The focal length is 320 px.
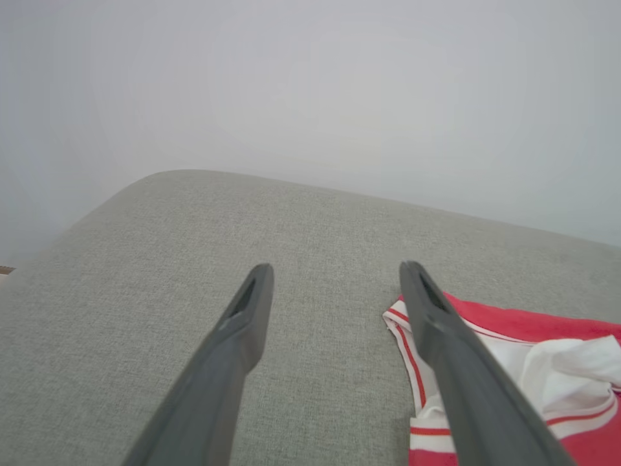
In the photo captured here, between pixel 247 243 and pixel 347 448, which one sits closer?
pixel 347 448

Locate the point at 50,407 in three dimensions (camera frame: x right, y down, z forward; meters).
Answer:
(-0.157, 0.106, 0.201)

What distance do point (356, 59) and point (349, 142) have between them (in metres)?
0.142

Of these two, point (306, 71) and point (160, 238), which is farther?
point (306, 71)

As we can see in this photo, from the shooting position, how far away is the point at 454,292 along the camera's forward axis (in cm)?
29.3

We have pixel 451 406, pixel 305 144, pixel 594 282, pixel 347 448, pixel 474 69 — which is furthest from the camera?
pixel 305 144

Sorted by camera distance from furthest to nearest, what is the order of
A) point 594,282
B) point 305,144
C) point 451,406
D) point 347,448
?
point 305,144
point 594,282
point 347,448
point 451,406

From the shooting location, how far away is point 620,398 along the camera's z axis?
0.201 m

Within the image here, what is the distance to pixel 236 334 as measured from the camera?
0.076 meters

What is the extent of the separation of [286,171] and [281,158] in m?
0.027

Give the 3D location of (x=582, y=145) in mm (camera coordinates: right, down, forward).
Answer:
(508, -163, 535)

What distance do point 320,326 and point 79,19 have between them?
2.108 ft

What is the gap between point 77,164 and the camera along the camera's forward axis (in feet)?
2.244

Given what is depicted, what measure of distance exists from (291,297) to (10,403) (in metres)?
0.190

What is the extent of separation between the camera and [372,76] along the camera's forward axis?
0.521 metres

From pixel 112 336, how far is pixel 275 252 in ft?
0.490

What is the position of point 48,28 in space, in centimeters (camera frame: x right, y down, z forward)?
(-44.7, -34.7, 54.2)

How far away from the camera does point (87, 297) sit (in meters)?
0.274

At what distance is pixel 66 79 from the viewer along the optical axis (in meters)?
0.594

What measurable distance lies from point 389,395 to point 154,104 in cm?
62.4

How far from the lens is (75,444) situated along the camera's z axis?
0.187 metres

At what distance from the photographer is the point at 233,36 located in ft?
1.696

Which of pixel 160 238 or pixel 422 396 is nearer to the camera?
pixel 422 396
